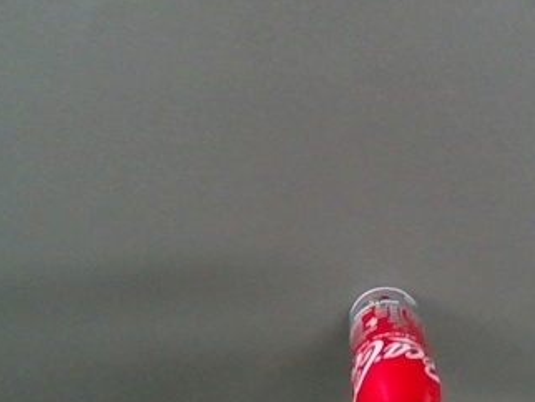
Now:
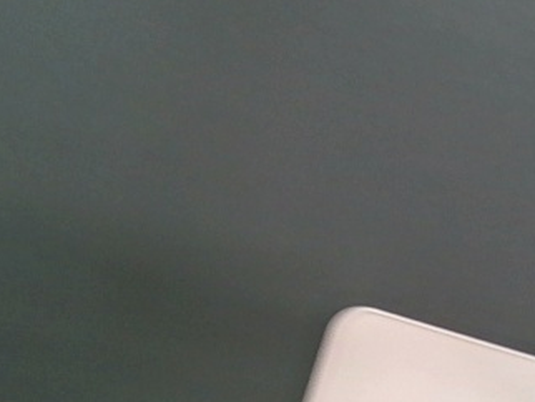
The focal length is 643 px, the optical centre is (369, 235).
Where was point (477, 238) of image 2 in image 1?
out of view
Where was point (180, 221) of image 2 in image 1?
[449, 144]
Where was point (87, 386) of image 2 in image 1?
hidden
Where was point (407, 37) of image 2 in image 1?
out of view
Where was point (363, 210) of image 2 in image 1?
out of view
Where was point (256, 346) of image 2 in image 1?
out of view
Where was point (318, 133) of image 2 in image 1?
out of view
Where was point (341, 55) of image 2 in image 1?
out of view
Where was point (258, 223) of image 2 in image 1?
out of view
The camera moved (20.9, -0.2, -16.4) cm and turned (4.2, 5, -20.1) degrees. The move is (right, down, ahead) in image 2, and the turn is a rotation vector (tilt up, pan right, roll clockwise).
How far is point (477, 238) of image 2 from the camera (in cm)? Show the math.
Match in image 1: out of view, so can't triangulate
Depth by eye ≈ 62.0 cm
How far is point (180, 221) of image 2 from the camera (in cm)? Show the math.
Match in image 1: (449, 144)
Lens distortion: small
Without the rotation = (449, 144) rotated by (-4.2, -5, 20.1) degrees = (411, 214)
Parallax in x = 411 − 180 = 231 px
Pixels from centre = 411 − 369 = 42 px
Depth = (focal length × move right − pixels from centre × move ahead) / parallax = (643 × 20.9 − 42 × (-16.4)) / 231 = (13438.7 − (-688.8)) / 231 = 14127.5 / 231 = 61.2 cm
